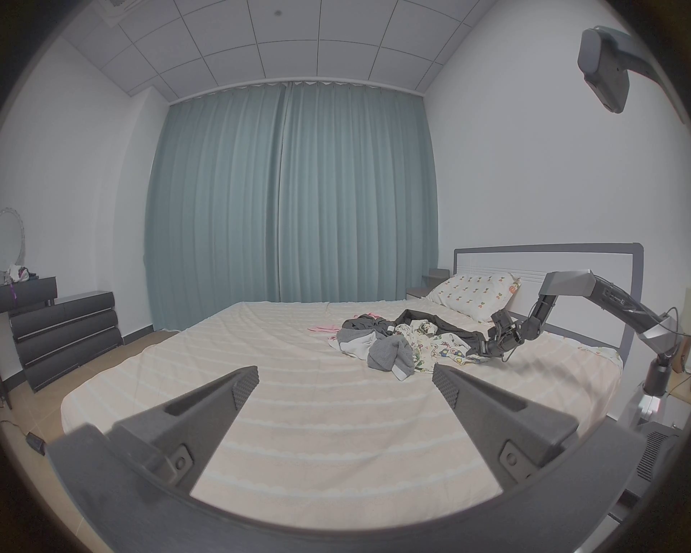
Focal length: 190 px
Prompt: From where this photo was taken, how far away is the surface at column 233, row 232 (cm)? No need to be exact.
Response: 163

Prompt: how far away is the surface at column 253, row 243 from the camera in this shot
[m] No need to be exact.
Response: 1.66

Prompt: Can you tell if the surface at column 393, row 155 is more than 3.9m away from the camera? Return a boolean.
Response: False

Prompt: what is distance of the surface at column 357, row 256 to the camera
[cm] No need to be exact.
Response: 181

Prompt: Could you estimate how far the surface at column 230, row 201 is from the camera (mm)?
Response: 1589

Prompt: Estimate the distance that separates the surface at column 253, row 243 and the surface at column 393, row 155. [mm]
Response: 1710

